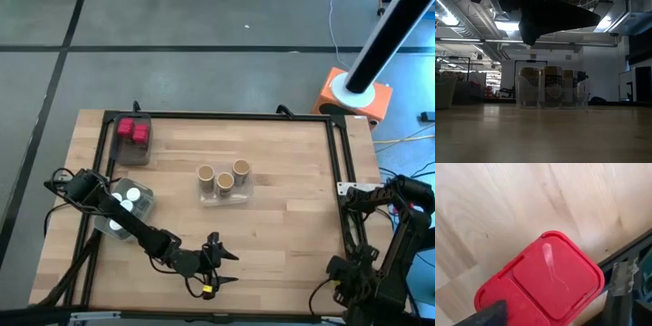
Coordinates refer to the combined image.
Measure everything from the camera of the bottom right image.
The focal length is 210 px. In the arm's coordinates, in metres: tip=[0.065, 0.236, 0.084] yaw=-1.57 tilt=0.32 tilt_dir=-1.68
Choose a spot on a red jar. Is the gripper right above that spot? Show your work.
Red jar: at (541, 292)
Where the gripper would land: (569, 302)
Gap right in the image ≈ -0.014 m
Gap up in the image ≈ 0.004 m
Image right, in the arm's axes = (cos(yaw), sin(yaw)) = (cos(-1.57), sin(-1.57)) = (0.001, -1.000)
Image up, in the arm's axes = (-sin(yaw), cos(yaw)) = (1.000, 0.001)
Move = gap right × image right + gap up × image up = -0.014 × (0.001, -1.000) + 0.004 × (1.000, 0.001) = (0.004, 0.014) m
Goal = tip + move = (0.065, 0.236) + (0.004, 0.014) = (0.069, 0.250) m
Distance to move = √(0.004² + 0.014²) = 0.015 m
Lined up (within 0.02 m)? 0.015 < 0.02, so yes
